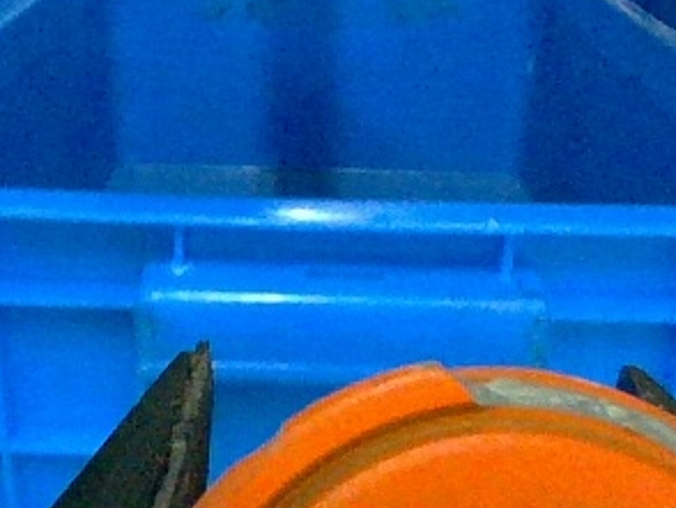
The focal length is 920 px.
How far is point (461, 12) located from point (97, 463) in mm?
588

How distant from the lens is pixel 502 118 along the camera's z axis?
65.7 cm

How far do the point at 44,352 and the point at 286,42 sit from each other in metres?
0.42

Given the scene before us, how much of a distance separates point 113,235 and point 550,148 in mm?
422

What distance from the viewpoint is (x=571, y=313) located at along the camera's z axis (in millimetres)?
242

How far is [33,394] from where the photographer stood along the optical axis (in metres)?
0.26

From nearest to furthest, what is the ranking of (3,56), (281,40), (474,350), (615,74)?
(474,350) → (3,56) → (615,74) → (281,40)

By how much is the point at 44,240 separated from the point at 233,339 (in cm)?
5.5

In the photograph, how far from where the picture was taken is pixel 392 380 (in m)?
0.08

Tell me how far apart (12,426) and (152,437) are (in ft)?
0.66

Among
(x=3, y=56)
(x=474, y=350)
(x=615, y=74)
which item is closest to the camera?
(x=474, y=350)

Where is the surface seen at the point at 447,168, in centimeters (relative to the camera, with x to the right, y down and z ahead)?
(7.9, -6.3, 67.2)

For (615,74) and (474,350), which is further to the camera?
(615,74)

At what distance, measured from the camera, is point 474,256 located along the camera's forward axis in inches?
9.31

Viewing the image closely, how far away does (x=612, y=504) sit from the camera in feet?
0.23

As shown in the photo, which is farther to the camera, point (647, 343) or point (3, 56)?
point (3, 56)

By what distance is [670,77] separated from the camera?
40.9 cm

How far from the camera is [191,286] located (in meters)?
0.23

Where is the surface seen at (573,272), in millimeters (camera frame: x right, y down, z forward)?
(60, 4, 241)

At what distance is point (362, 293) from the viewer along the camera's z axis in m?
0.23

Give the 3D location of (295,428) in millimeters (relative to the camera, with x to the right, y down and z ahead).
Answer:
(-4, 14, 77)

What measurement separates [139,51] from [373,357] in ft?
1.46

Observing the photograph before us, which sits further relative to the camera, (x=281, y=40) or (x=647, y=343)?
(x=281, y=40)
